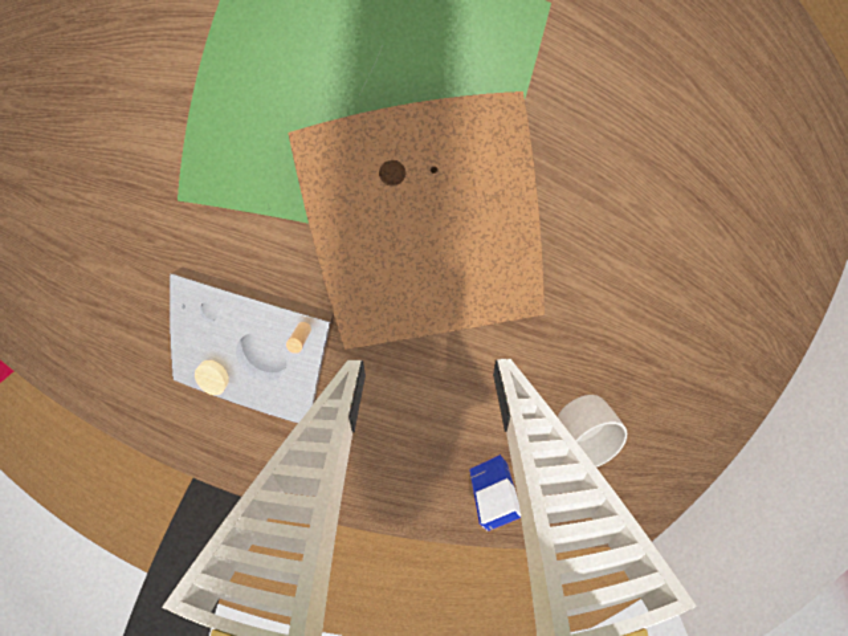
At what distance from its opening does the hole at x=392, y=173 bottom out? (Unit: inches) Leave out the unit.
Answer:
0.6
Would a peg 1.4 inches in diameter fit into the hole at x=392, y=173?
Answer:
no
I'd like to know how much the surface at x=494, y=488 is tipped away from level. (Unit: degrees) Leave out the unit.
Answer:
90
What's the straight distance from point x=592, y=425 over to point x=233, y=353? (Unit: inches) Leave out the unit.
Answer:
13.0
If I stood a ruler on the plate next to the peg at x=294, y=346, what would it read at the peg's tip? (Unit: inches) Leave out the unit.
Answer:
1.1
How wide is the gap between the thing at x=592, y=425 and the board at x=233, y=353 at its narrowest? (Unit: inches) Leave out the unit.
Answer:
9.5
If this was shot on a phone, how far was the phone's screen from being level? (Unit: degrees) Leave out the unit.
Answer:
25
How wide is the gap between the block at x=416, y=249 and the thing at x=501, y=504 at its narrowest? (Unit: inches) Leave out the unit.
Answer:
6.9
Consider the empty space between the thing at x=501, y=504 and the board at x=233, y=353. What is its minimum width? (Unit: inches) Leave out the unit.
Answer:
7.2
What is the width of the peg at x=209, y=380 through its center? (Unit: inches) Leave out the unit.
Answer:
1.3
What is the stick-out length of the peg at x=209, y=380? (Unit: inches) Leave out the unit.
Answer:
0.4
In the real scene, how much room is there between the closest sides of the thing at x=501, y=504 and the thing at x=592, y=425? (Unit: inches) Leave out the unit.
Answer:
2.5
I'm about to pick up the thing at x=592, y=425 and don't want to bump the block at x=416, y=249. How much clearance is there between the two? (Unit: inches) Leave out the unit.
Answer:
4.8
